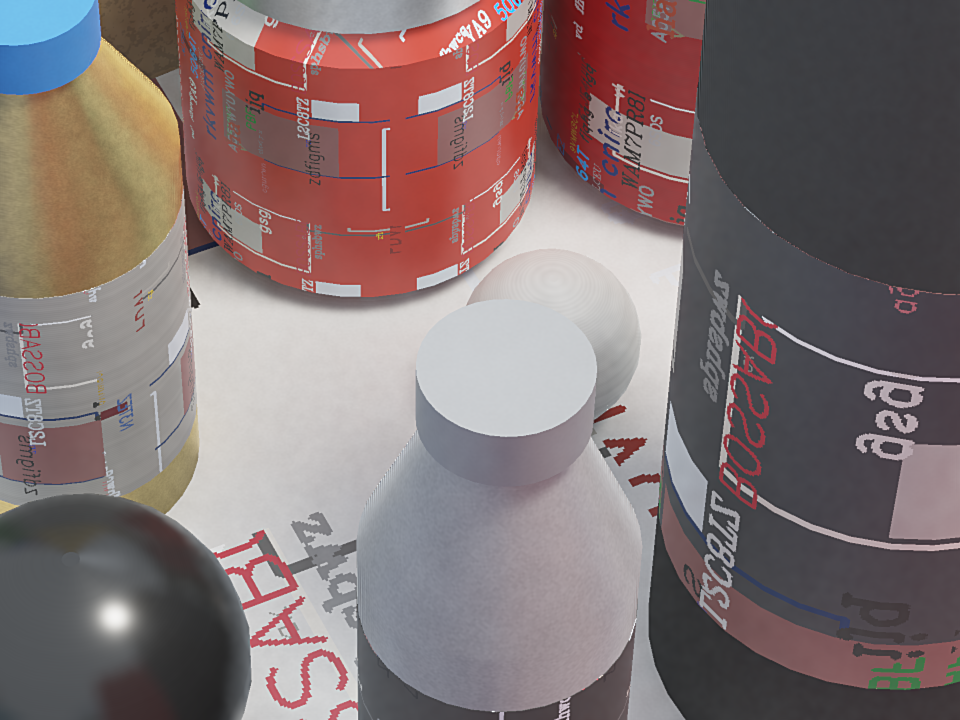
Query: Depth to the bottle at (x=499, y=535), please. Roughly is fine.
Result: 581 millimetres
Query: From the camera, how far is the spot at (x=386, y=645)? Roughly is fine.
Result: 605 millimetres
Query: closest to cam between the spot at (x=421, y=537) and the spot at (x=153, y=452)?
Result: the spot at (x=421, y=537)
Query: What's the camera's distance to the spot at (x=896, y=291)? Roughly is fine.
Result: 589 millimetres
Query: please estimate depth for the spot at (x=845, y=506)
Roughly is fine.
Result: 635 millimetres
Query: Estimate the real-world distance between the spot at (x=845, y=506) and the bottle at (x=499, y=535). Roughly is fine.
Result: 83 millimetres
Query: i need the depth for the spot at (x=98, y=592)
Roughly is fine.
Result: 654 millimetres
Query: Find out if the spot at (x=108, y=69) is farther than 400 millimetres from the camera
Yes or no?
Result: yes
